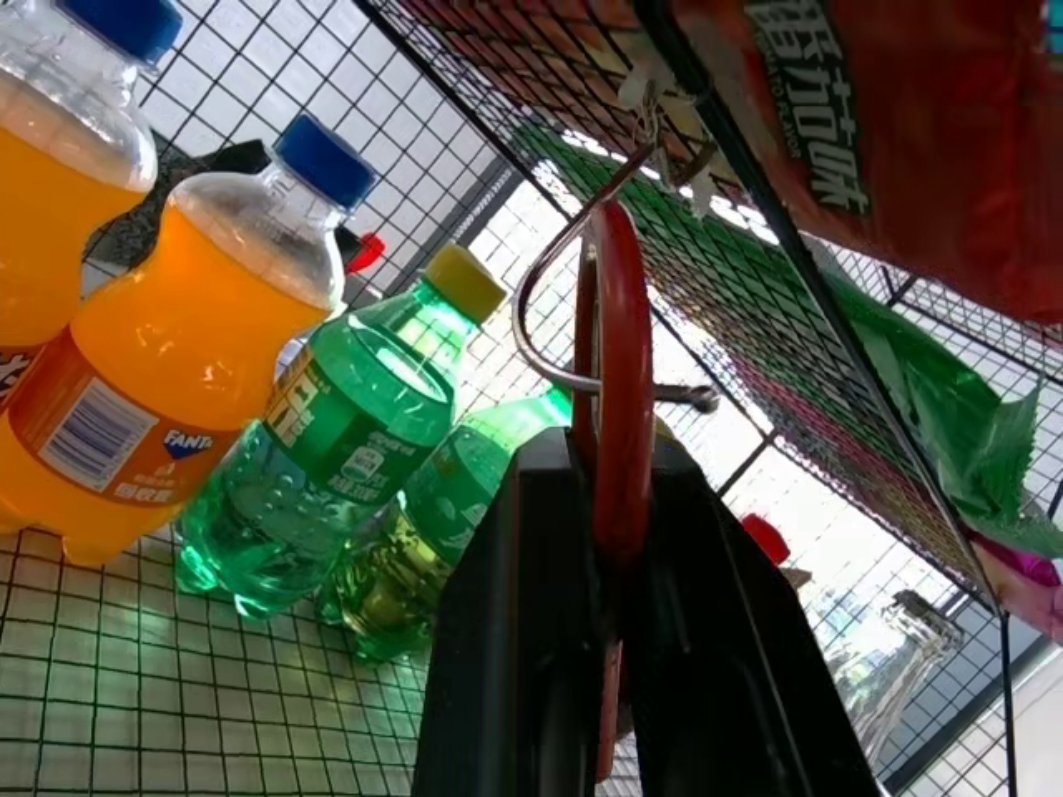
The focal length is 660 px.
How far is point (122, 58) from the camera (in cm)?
16.6
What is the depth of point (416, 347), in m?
0.24
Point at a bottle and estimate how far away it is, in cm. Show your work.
Location: (359, 414)
Endpoints: (223, 585), (476, 260)
Apparent size = sqrt((476 - 223)**2 + (585 - 260)**2) = 412 px
Actual size ~ 15.1 cm
Distance from the camera = focal length * actual size / apparent size = 660 * 15.1 / 412 = 24.2 cm
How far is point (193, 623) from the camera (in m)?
0.23
